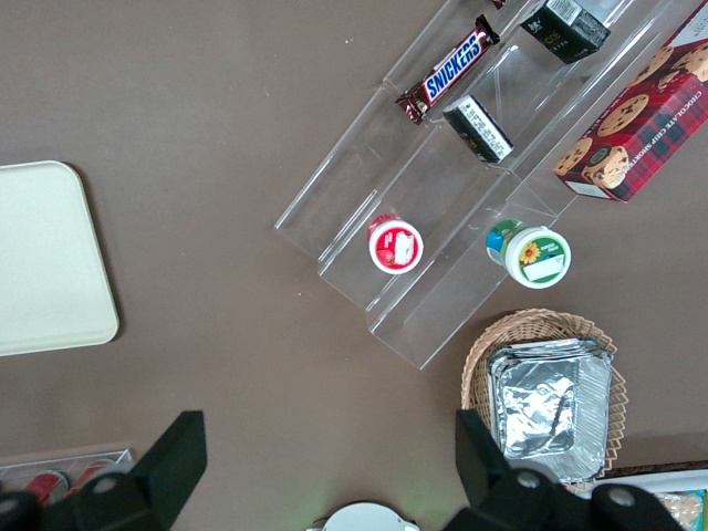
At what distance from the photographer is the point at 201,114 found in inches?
21.45

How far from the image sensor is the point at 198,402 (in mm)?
659

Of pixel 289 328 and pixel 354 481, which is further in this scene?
pixel 354 481

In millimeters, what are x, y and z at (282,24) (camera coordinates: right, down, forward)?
(-93, -282, 523)

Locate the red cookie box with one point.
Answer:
(632,122)

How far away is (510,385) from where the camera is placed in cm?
59.0

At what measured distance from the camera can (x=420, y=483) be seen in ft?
2.284

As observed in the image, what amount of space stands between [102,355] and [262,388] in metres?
0.226

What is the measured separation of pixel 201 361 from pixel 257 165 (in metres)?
0.289

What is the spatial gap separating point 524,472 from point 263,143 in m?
0.521

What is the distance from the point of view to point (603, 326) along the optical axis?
2.106 feet

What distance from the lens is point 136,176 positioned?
56.0 cm

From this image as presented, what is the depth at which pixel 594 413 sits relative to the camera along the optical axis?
23.91 inches

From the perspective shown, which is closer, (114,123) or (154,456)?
(154,456)

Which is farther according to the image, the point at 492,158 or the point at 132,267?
the point at 132,267

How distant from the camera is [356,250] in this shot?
58.3 centimetres

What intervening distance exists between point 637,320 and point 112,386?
76.3cm

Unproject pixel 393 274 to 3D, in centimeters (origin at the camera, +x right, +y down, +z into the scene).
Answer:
(4.3, 1.7, 57.8)
